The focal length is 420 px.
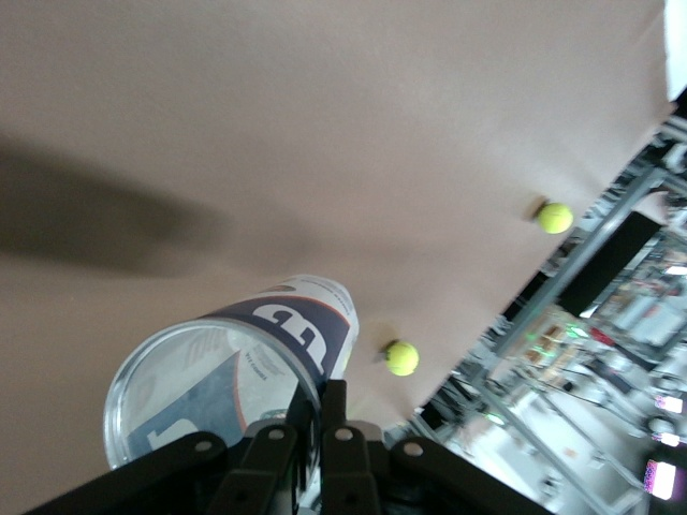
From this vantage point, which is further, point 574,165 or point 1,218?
point 574,165

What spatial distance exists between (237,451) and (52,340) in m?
0.301

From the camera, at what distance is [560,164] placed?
2.694 feet

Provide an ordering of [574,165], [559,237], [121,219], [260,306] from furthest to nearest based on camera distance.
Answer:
[559,237] > [574,165] > [121,219] > [260,306]

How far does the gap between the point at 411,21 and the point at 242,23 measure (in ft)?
0.535

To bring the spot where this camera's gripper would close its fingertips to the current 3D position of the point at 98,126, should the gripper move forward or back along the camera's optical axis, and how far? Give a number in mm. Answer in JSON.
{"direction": "forward", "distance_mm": 94}

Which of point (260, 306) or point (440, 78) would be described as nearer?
point (260, 306)

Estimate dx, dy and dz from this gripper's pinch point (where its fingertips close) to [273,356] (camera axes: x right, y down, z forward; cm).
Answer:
(-2.5, -1.6, 3.8)

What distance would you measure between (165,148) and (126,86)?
5.0cm

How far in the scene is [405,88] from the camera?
411mm

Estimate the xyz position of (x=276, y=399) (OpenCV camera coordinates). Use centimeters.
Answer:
(-3.3, 6.5, 19.5)

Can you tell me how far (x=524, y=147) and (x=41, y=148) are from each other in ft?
2.092

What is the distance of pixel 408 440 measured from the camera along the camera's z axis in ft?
0.378

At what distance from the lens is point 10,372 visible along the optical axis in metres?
0.330

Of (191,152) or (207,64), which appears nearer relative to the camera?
(207,64)

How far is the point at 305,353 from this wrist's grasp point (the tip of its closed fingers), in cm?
3.6

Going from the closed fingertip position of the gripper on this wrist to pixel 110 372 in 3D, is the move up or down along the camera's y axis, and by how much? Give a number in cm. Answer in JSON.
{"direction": "down", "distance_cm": 4.5}

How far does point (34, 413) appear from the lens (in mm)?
372

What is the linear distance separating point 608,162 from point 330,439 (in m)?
1.155

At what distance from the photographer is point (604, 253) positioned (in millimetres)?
1693

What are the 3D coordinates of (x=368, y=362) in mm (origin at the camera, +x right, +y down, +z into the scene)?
(44, 202, 840)

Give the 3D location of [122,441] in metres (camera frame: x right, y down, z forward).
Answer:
(-0.086, 0.069, 0.158)

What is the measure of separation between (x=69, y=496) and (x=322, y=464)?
2.29 inches

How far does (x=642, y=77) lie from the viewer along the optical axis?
0.795 m

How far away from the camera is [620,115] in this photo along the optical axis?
0.860 meters

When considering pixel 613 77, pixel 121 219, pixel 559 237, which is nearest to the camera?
pixel 121 219

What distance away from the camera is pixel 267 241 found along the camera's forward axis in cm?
42.6
